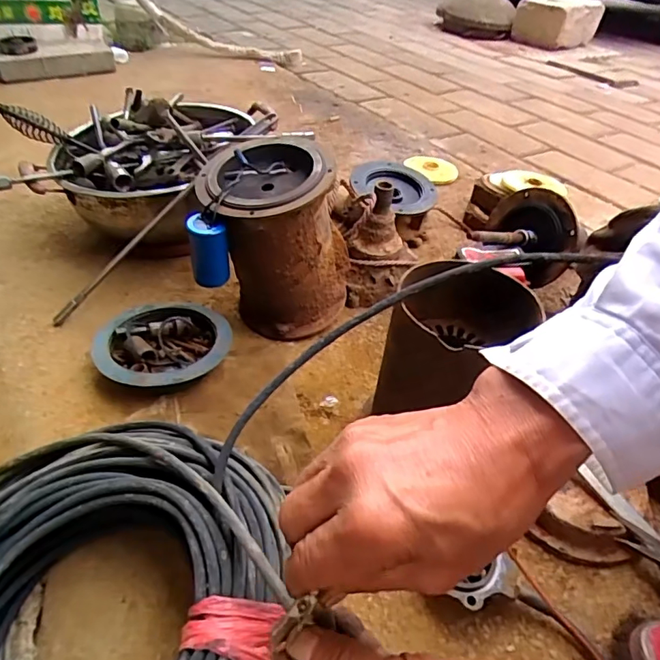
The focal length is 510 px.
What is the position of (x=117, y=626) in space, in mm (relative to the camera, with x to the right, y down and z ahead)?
(-167, 233, 399)

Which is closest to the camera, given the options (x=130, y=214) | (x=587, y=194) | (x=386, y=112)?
(x=130, y=214)

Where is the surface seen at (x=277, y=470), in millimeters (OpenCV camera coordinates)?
(-50, 136, 490)

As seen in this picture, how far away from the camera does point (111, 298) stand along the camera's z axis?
2.303 ft

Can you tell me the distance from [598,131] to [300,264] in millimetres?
1157

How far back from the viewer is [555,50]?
2.060 metres

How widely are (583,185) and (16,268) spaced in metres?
1.076

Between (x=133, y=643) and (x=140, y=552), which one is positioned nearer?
(x=133, y=643)

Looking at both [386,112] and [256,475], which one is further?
[386,112]

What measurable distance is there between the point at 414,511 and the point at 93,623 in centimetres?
33.8

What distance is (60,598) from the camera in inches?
16.23

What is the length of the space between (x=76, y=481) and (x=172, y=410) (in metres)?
0.150

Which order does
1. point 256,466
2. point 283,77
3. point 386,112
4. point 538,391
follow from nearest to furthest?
point 538,391 < point 256,466 < point 386,112 < point 283,77

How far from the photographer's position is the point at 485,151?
1.171 meters

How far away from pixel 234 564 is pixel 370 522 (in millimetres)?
186

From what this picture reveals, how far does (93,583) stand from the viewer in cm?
41.8

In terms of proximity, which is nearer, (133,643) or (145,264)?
(133,643)

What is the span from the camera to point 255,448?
0.506 meters

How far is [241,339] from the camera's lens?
63.6 centimetres

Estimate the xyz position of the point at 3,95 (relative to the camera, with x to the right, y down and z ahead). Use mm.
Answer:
(-911, -654, 1416)

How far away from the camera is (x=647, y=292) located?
0.220 meters

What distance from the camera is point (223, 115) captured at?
0.852 metres

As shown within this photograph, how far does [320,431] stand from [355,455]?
332 millimetres
